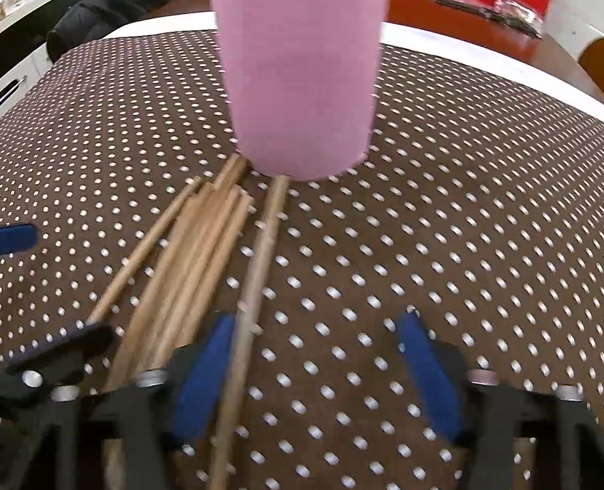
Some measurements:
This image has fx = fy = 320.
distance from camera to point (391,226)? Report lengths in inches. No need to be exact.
6in
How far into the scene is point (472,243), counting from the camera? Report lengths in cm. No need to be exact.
14cm
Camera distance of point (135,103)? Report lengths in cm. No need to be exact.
22cm
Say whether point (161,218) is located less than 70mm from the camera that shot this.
no
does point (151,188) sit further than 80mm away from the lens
yes
